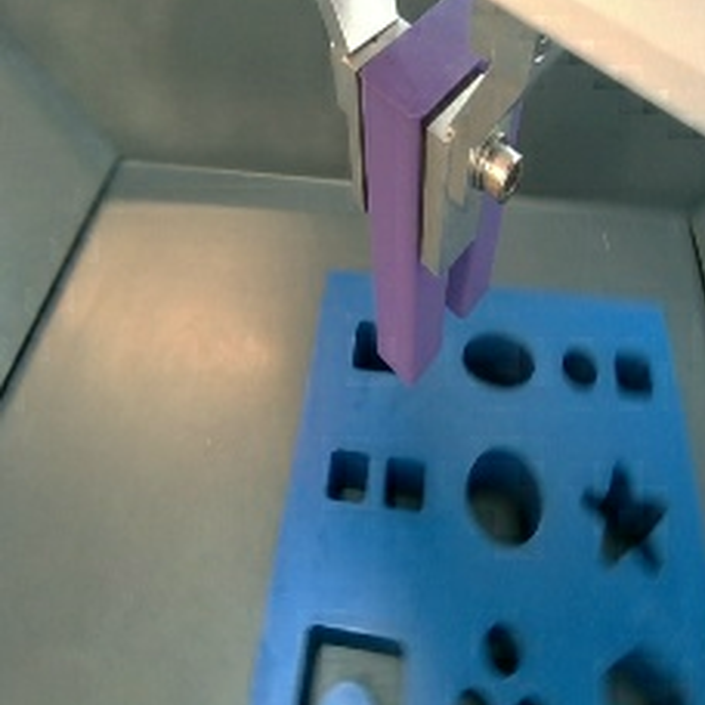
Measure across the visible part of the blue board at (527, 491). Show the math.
Physical span ≈ 22.7 cm
Edge pixels: (289, 491), (694, 491)
Apparent span = 694 − 289 = 405 px
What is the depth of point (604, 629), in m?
0.238
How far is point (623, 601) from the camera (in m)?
0.244
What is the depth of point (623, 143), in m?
0.391
